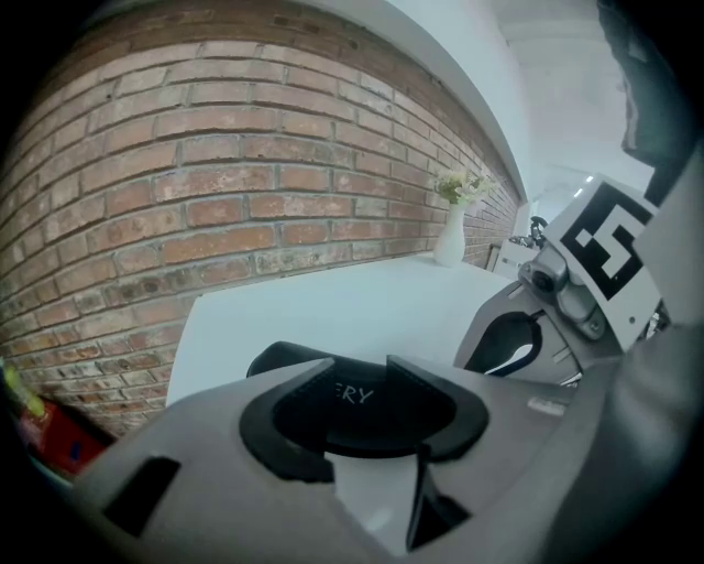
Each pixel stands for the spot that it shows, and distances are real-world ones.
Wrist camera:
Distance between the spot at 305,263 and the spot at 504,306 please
37.4 cm
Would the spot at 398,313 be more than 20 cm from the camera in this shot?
yes
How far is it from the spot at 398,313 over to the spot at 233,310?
28.3 cm
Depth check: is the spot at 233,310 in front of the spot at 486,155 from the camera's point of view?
yes
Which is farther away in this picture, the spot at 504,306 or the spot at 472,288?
the spot at 472,288
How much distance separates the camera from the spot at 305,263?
38.6 cm
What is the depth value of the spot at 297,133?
26.4 cm
